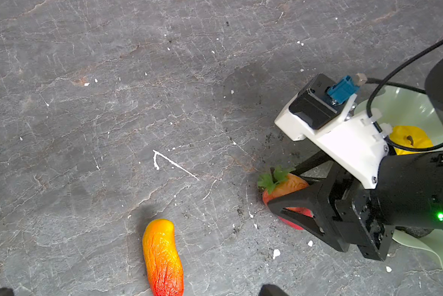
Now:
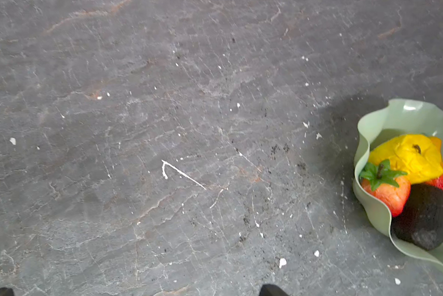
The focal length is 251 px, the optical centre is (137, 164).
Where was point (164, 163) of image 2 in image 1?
[156, 153]
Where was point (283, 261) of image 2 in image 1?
[277, 252]
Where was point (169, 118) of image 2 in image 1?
[160, 106]
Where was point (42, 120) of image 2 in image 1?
[25, 108]
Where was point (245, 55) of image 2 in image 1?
[239, 39]
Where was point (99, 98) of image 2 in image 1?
[86, 84]
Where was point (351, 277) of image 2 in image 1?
[344, 266]
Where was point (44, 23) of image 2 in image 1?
[25, 3]
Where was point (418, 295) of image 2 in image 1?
[408, 282]
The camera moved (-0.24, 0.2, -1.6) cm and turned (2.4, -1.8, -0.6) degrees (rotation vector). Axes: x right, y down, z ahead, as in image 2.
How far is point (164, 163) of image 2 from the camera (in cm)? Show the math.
Same point in image 1: (156, 153)
Lens distortion: small
Corrected for the turn = (156, 153) rotated by (-2.4, 1.8, 0.6) degrees = (164, 164)
Disparity in y = 164 − 163 = 1 px, too small to triangulate
Depth ≈ 34.1 cm
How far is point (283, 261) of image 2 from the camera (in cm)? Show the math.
Same point in image 1: (277, 252)
Lens distortion: small, but non-square pixels can throw off triangulation
Depth ≈ 31.8 cm
